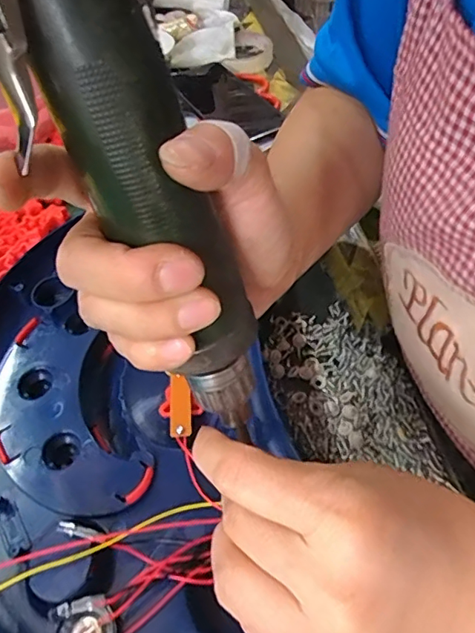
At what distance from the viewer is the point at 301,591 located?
0.569 feet

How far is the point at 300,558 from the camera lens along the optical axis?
0.174m

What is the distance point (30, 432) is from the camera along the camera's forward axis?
301 mm

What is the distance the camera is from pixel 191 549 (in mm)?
263

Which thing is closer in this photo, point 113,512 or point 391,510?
point 391,510

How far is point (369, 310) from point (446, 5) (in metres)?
0.230

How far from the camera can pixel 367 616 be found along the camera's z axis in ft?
0.542

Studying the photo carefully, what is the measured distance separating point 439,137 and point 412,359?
135mm

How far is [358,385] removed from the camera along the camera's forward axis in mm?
348

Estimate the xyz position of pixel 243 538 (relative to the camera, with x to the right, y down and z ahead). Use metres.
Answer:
(0.001, 0.076, 0.192)

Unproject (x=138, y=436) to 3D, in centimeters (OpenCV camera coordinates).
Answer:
(-5.8, 6.8, 30.5)

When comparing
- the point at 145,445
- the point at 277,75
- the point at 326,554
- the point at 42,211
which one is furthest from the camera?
the point at 277,75

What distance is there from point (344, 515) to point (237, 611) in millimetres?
52

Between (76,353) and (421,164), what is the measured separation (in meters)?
0.235

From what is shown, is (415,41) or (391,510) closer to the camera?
(391,510)

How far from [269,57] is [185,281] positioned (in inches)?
22.35

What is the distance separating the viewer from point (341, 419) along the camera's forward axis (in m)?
0.334

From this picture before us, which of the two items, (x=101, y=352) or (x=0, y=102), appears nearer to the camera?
(x=101, y=352)

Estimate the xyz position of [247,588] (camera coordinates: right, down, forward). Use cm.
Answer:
(0.3, 8.9, 18.4)

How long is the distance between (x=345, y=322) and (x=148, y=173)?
0.258m

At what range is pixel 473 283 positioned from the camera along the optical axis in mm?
213

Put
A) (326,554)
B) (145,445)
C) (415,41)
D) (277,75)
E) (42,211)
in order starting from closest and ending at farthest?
1. (326,554)
2. (415,41)
3. (145,445)
4. (42,211)
5. (277,75)

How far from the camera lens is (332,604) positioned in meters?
0.165
